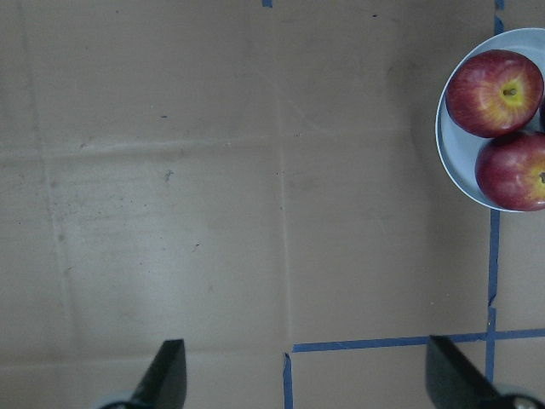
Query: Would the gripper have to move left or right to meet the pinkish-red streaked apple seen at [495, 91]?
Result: right
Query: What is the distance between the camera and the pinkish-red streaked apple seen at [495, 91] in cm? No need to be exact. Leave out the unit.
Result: 34
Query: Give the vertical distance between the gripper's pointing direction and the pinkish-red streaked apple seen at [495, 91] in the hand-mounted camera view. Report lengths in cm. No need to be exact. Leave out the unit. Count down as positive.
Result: -14
